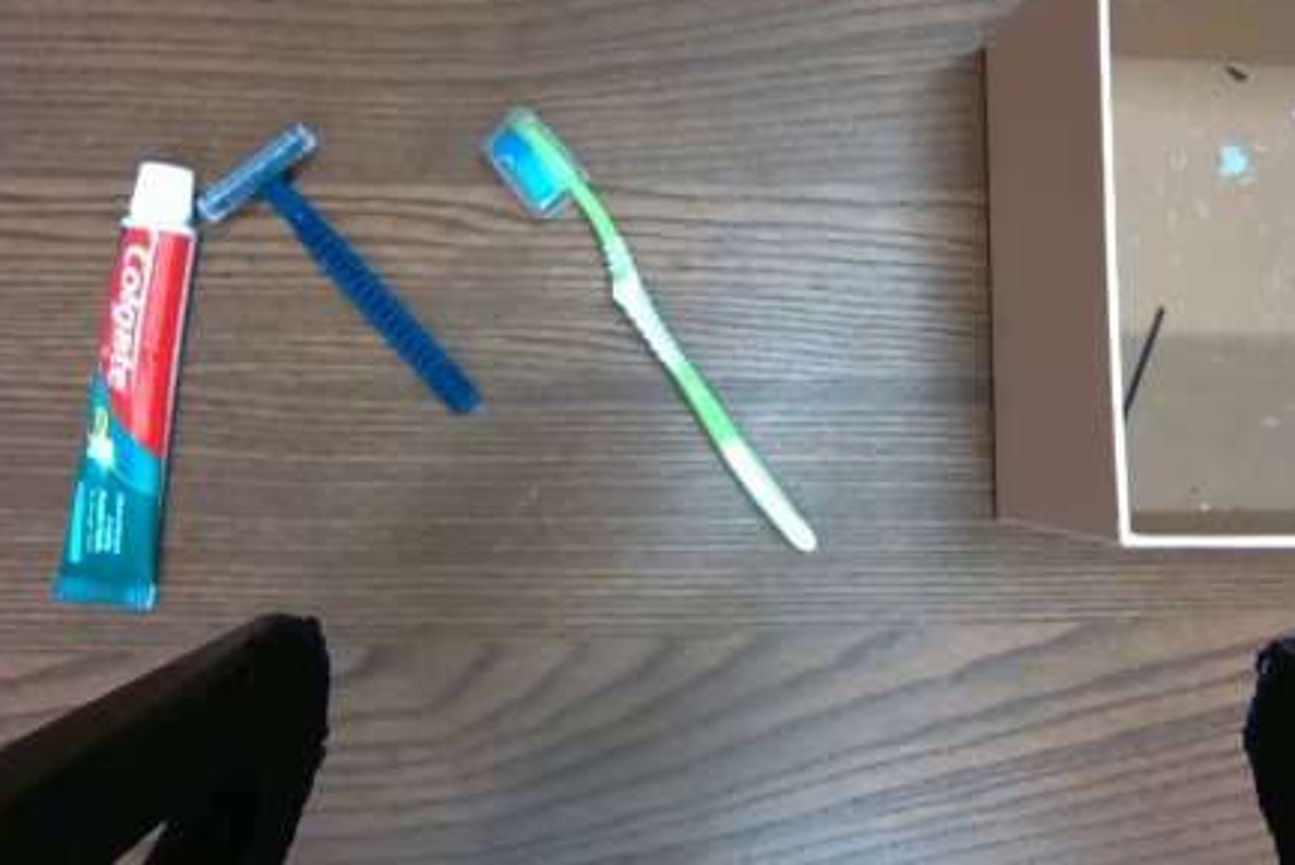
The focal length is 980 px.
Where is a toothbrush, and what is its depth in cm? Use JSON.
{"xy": [530, 157], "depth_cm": 34.3}
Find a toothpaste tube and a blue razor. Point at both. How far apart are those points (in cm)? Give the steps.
Toothpaste tube: at (106, 576), depth: about 31.2 cm
Blue razor: at (258, 178), depth: about 32.8 cm
Difference in the image plane: about 13.8 cm
Depth difference = 32.8 - 31.2 = 1.6 cm
Total distance = sqrt(difference in the image plane^2 + depth difference^2) = sqrt(13.8^2 + 1.6^2) = 13.9 cm
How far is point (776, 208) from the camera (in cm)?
36.5
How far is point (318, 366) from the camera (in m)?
0.338
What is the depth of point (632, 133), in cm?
36.2
